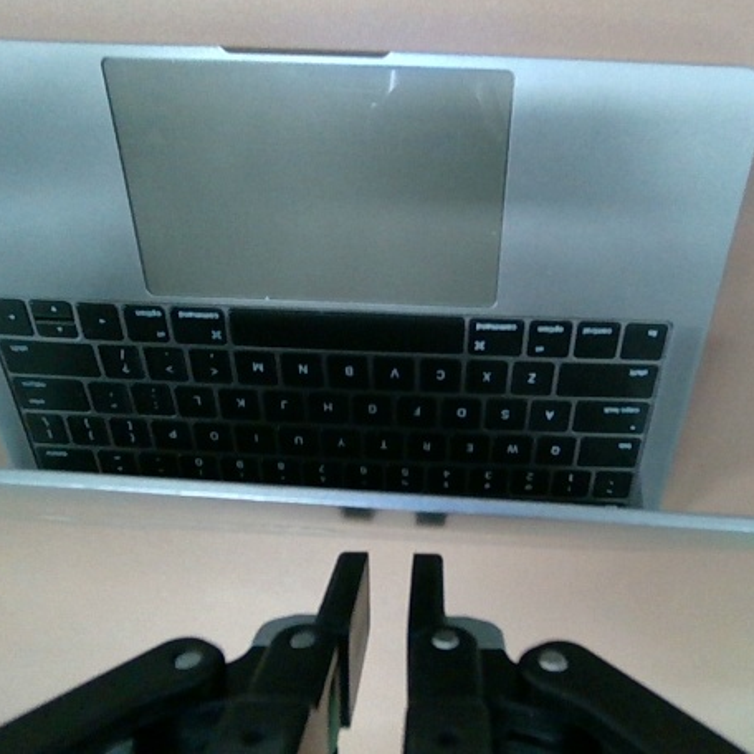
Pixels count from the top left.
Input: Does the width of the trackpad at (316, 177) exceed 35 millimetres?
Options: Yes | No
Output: Yes
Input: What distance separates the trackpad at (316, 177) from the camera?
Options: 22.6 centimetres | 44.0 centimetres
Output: 22.6 centimetres
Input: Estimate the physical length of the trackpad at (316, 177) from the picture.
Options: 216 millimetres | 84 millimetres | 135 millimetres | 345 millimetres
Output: 135 millimetres
